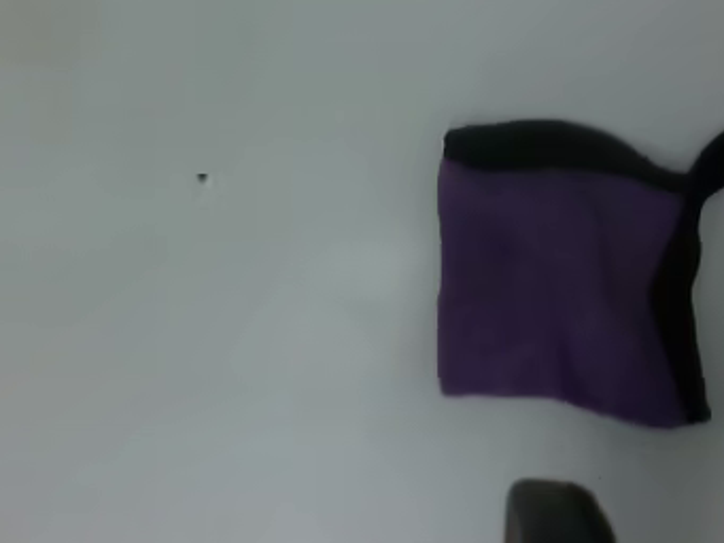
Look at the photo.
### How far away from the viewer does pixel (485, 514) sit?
53.1 centimetres

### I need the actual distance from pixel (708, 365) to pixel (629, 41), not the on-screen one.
13.4 centimetres

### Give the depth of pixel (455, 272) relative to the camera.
52.0 centimetres

